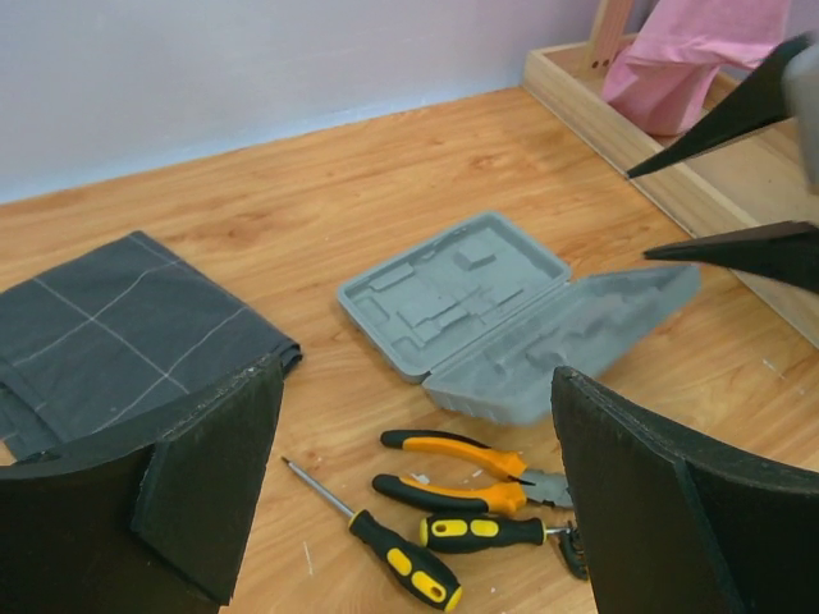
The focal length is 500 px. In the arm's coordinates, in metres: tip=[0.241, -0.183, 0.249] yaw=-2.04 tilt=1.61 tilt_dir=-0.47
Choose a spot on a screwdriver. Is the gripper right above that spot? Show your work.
Screwdriver: at (416, 568)
Going straight down, the gripper lands at: (402, 571)
Gap right in the image: about 0.008 m
Gap up in the image: about 0.002 m
Image right, in the arm's axes = (cos(yaw), sin(yaw)) = (cos(-2.04), sin(-2.04)) = (-0.452, -0.892)
Image up, in the arm's axes = (-sin(yaw), cos(yaw)) = (0.892, -0.452)
Move = gap right * image right + gap up * image up = 0.008 * (-0.452, -0.892) + 0.002 * (0.892, -0.452) = (-0.002, -0.008) m
Goal = tip + move = (0.241, -0.183) + (-0.002, -0.008) = (0.239, -0.191) m
Length of the move = sqrt((-0.002)^2 + (-0.008)^2) = 0.008 m
Lined up (within 0.02 m)? 0.008 < 0.02, so yes
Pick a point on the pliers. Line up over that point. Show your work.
Pliers: at (527, 485)
Going straight down, the gripper lands at: (402, 571)
Gap right in the image: about 0.086 m
Gap up in the image: about 0.060 m
Image right, in the arm's axes = (cos(yaw), sin(yaw)) = (cos(-2.04), sin(-2.04)) = (-0.452, -0.892)
Image up, in the arm's axes = (-sin(yaw), cos(yaw)) = (0.892, -0.452)
Move = gap right * image right + gap up * image up = 0.086 * (-0.452, -0.892) + 0.060 * (0.892, -0.452) = (0.015, -0.104) m
Goal = tip + move = (0.241, -0.183) + (0.015, -0.104) = (0.256, -0.287) m
Length of the move = sqrt(0.015^2 + (-0.104)^2) = 0.105 m
Lined up to begin with (within 0.02 m)? 0.105 >= 0.02, so no
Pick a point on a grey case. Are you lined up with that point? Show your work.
Grey case: at (476, 312)
Going straight down, the gripper lands at: (402, 571)
Gap right in the image: about 0.058 m
Gap up in the image: about 0.218 m
Image right, in the arm's axes = (cos(yaw), sin(yaw)) = (cos(-2.04), sin(-2.04)) = (-0.452, -0.892)
Image up, in the arm's axes = (-sin(yaw), cos(yaw)) = (0.892, -0.452)
Move = gap right * image right + gap up * image up = 0.058 * (-0.452, -0.892) + 0.218 * (0.892, -0.452) = (0.168, -0.150) m
Goal = tip + move = (0.241, -0.183) + (0.168, -0.150) = (0.409, -0.333) m
Length of the move = sqrt(0.168^2 + (-0.150)^2) = 0.225 m
Lined up (within 0.02 m)? 0.225 >= 0.02, so no
